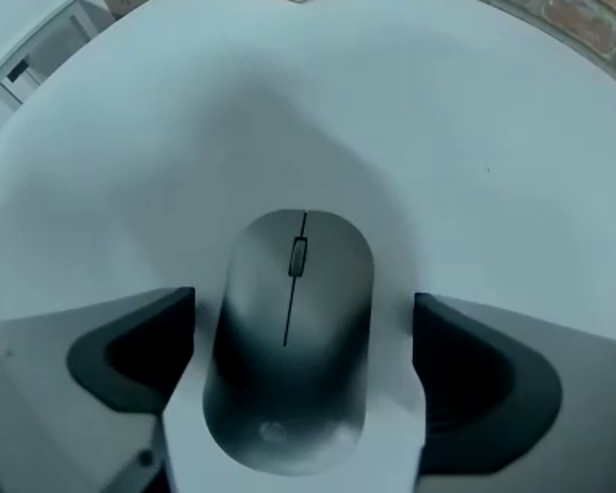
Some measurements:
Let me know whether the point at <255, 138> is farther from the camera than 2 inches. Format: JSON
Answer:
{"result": true}
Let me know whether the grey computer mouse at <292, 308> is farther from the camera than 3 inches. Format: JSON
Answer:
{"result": true}
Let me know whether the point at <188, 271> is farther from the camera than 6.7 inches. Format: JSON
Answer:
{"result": false}
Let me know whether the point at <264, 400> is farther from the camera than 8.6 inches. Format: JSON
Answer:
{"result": false}
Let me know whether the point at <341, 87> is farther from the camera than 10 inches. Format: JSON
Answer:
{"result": false}
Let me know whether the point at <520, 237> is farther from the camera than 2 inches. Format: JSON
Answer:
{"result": true}
